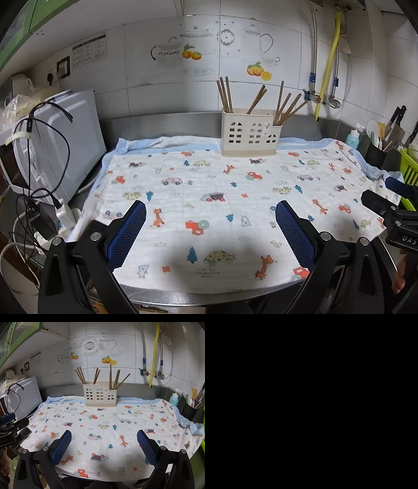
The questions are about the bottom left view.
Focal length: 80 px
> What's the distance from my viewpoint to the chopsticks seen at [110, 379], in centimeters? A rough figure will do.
42cm
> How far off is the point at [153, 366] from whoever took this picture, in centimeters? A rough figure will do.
47cm
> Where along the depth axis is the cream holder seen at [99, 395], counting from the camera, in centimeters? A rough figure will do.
48cm
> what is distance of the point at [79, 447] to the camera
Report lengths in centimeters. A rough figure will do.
27cm
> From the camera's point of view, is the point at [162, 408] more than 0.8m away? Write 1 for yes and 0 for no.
0
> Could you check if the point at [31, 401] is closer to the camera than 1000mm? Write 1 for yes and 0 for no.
1
